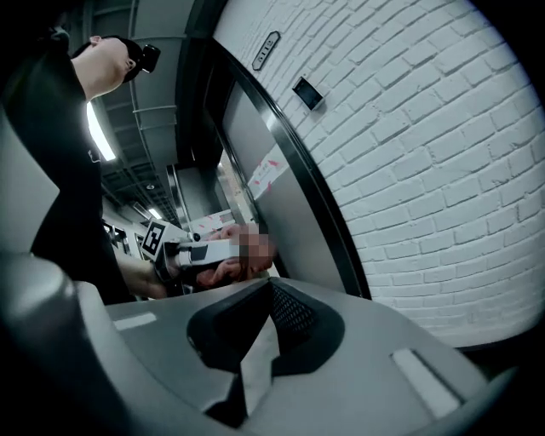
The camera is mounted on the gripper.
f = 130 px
[request] the camera and the spot at column 179, row 232 more than 3 inches apart? Write 1 for yes and 0 for no.
[reply] 1
[request] depth of the spot at column 252, row 140
[reply] 40.9 inches
[request] Guess how far the spot at column 310, row 243 is from the lens.
[reply] 34.0 inches
[request] Quick sanity check: the spot at column 332, row 213 more than 36 inches out from the camera? Write 1 for yes and 0 for no.
[reply] 0
[request] At what distance from the camera does the spot at column 251, row 252 appear?
[reply] 7.0 inches
[request] How far into the scene is the spot at column 260, row 121, counting from the camera?
[reply] 34.3 inches
[request] What's the camera depth reading for the spot at column 284, row 197?
[reply] 37.1 inches
